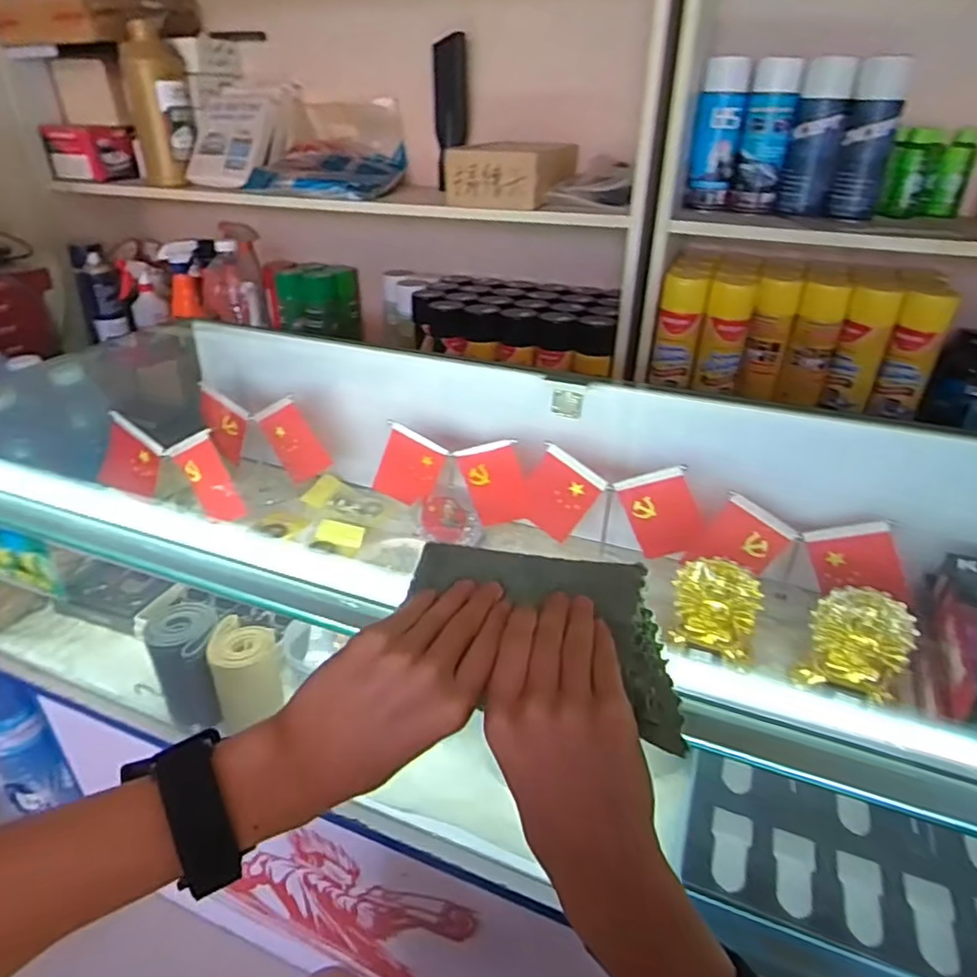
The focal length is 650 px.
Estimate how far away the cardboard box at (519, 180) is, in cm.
110.5
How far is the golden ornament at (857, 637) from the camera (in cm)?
60.0
